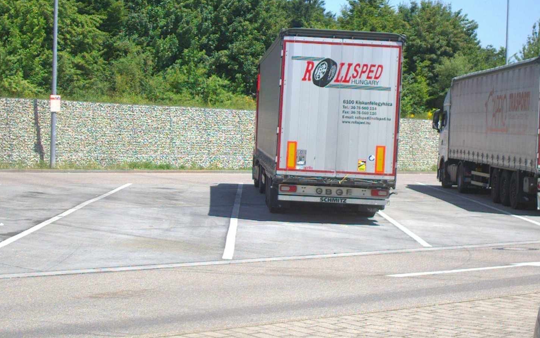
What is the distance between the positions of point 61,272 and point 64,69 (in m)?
36.4

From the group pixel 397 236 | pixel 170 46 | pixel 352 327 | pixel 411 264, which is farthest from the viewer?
pixel 170 46

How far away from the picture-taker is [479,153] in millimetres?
41490

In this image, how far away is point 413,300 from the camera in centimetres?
1358

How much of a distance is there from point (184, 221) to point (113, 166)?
2357 cm

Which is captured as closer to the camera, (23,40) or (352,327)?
(352,327)

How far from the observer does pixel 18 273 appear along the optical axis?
16.3 m

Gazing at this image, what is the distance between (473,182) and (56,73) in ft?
58.9

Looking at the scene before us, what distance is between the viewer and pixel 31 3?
51.2m

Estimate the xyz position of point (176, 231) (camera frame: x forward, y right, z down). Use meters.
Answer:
(23.12, -1.70, 1.12)

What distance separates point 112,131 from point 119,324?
39.7m

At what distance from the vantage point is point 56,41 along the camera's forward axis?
51925mm

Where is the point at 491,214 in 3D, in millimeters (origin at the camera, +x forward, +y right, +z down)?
(31939, 5522, 1125)

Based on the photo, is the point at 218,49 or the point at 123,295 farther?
the point at 218,49

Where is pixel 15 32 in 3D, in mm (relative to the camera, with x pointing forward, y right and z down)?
(51789, -10334, -5486)

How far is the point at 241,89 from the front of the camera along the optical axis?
195ft

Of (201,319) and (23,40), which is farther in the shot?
(23,40)

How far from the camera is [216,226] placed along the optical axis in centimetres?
2479

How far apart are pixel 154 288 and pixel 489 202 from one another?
2382 centimetres

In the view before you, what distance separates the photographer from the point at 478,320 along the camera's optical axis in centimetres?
1112

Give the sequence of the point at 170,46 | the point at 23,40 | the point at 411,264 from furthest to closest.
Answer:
the point at 170,46 → the point at 23,40 → the point at 411,264

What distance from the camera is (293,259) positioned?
19.4 m

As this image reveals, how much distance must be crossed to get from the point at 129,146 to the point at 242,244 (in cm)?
3012
